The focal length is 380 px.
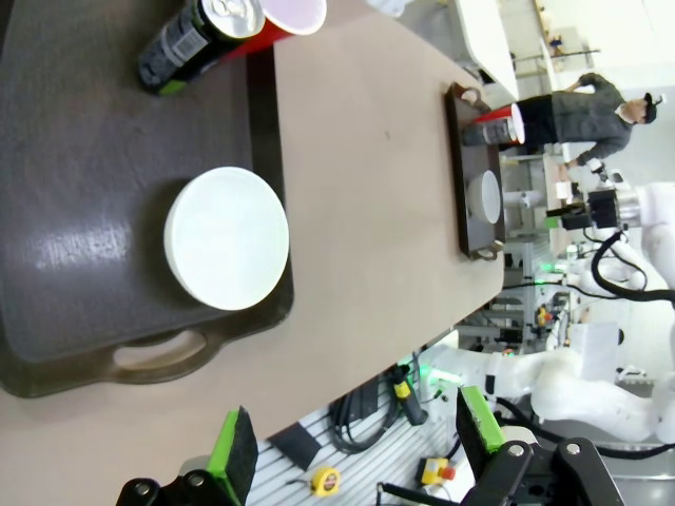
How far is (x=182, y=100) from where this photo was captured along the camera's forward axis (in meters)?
0.306

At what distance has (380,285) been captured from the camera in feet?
1.803

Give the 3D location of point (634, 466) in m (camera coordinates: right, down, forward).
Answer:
(2.246, 1.569, 1.933)

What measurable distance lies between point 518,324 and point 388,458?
7.170 feet

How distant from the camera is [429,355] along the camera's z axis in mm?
980

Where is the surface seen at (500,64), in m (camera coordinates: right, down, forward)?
(0.633, -0.753, 1.260)

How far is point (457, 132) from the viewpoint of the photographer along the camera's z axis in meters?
0.754

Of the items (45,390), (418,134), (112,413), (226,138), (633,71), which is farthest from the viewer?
(633,71)

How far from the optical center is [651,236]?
57.3 centimetres

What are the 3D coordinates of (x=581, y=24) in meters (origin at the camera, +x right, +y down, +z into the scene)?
(3.054, -2.928, 3.424)

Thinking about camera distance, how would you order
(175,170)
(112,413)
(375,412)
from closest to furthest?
(112,413)
(175,170)
(375,412)

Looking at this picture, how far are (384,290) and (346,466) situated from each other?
0.420m

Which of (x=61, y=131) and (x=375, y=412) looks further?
(x=375, y=412)

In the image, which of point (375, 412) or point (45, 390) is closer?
point (45, 390)

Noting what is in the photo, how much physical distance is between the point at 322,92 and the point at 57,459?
0.485 m

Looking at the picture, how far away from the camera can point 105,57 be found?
244mm

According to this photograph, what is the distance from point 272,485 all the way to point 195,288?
18.40 inches

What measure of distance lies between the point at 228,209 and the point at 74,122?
14.5 cm

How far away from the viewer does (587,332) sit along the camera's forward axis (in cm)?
210.0

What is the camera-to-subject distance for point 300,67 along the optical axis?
423 mm

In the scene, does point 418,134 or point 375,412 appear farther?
point 375,412

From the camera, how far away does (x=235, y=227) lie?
0.972 ft

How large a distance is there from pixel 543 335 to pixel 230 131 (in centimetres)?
243.1
